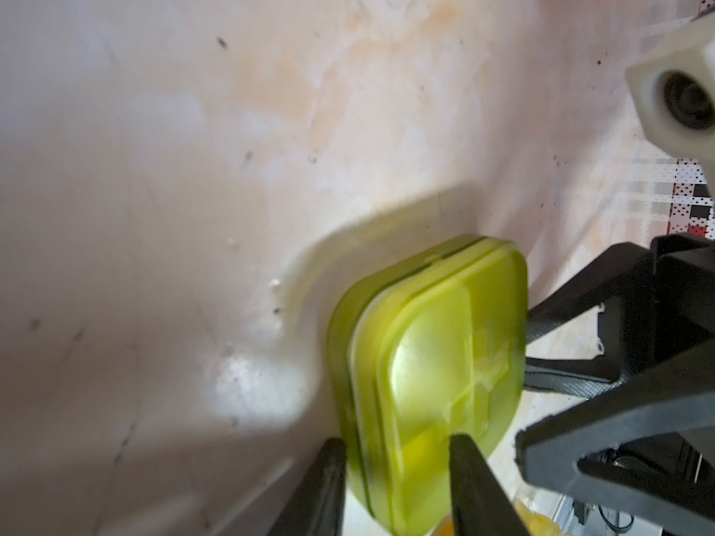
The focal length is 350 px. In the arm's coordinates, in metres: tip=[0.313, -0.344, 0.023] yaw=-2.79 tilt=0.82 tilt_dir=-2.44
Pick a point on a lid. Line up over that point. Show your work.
Lid: pixel (435, 375)
Spot straight below the gripper: (393, 454)
Error right in the picture ≈ 0.007 m
Error up in the picture ≈ 0.022 m
Picture right, in the arm's axes = (cos(yaw), sin(yaw)) = (cos(-2.79), sin(-2.79)) = (-0.939, -0.344)
Picture up, in the arm's axes = (-sin(yaw), cos(yaw)) = (0.344, -0.939)
Move = error right × picture right + error up × picture up = 0.007 × (-0.939, -0.344) + 0.022 × (0.344, -0.939) = (0.001, -0.023) m
Target = tip + move = (0.313, -0.344) + (0.001, -0.023) = (0.314, -0.367) m
Distance to move = √(0.001² + (-0.023)²) = 0.023 m
Lined up already (within 0.02 m)? 0.023 ≥ 0.02, so no
